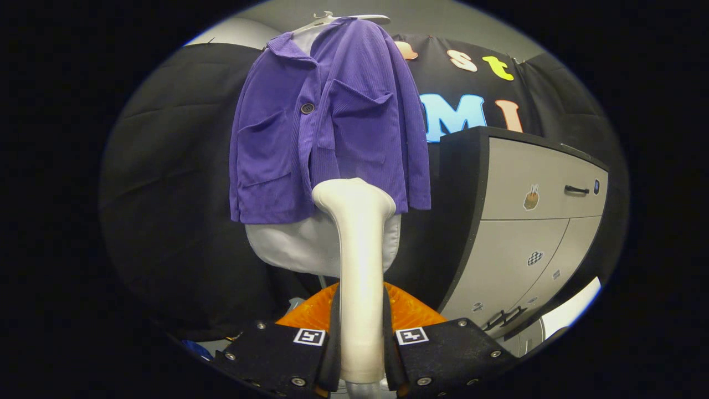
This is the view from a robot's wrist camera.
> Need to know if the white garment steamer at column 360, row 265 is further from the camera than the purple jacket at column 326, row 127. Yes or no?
No.
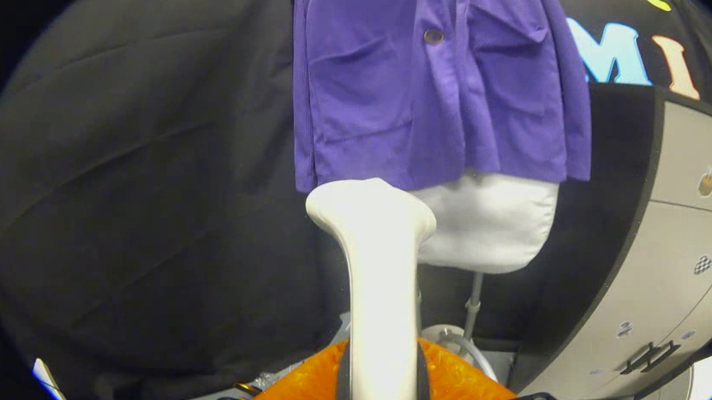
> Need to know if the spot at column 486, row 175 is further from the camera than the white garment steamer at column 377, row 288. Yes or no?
Yes.
